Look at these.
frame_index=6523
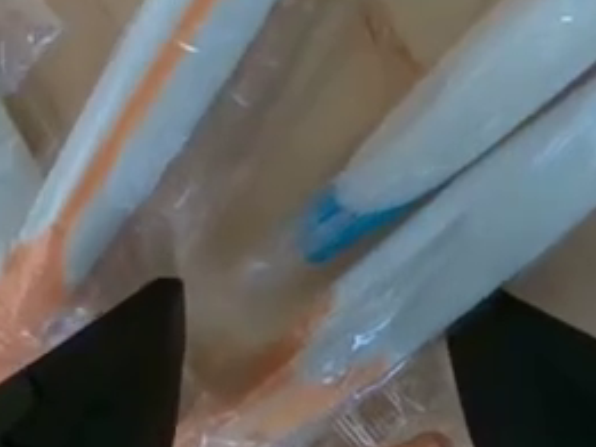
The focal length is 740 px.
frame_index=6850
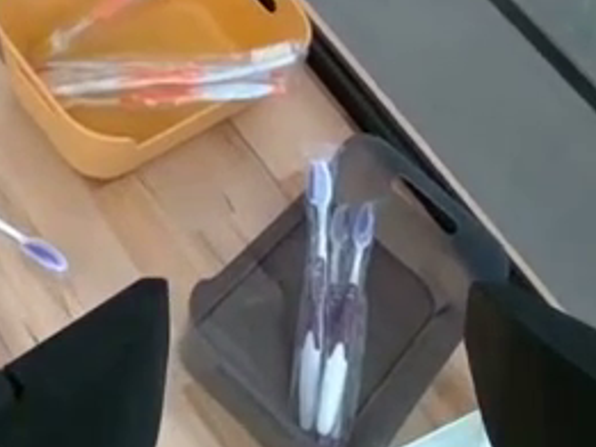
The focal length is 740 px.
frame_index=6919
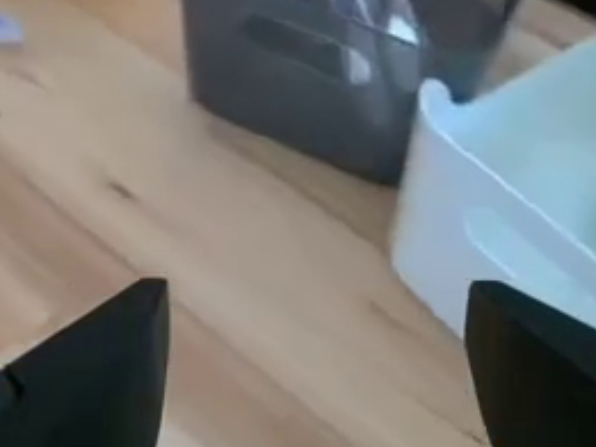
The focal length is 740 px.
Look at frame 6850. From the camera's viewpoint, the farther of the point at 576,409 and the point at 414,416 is the point at 414,416.
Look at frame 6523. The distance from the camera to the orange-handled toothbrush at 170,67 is 80 millimetres.
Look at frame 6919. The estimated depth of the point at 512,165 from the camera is 350 millimetres.
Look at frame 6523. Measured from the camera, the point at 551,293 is 91 millimetres away.
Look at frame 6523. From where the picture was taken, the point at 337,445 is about 99 millimetres away.
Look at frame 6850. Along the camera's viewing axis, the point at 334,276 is 506 millimetres out.
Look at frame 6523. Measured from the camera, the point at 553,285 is 91 millimetres away.
